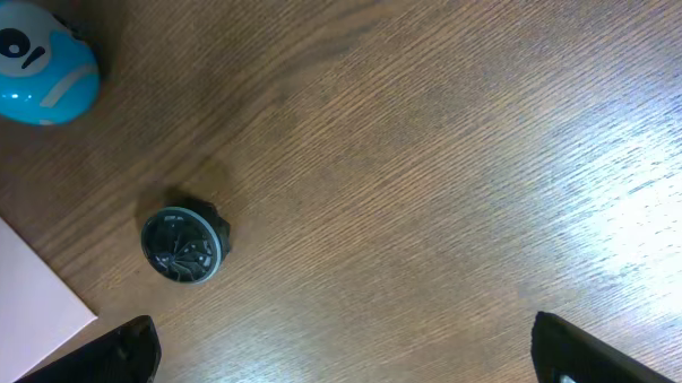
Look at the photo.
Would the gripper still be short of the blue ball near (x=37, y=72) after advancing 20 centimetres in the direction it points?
no
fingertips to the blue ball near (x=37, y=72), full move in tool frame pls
left 144 millimetres / up 55 millimetres / forward 113 millimetres
